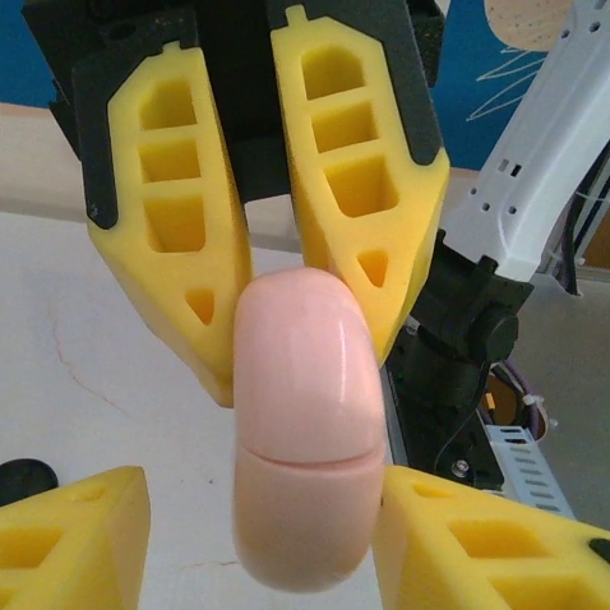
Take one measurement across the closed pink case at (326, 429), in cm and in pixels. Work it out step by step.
Real span ≈ 2.0 cm
Endpoints: (235, 428), (385, 430)
Span in pixels = sqrt((385 - 235)^2 + (430 - 428)^2) = 150 px
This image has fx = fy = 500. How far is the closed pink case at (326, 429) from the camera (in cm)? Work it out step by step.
Depth = focal length * real span / span in pixels = 500 * 2.0 / 150 = 6.7 cm
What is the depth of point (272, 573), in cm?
7.3
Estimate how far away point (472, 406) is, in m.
0.409
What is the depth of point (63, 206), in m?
0.715
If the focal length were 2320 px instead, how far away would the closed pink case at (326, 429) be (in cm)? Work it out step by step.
Depth = focal length * real span / span in pixels = 2320 * 2.0 / 150 = 30.9 cm
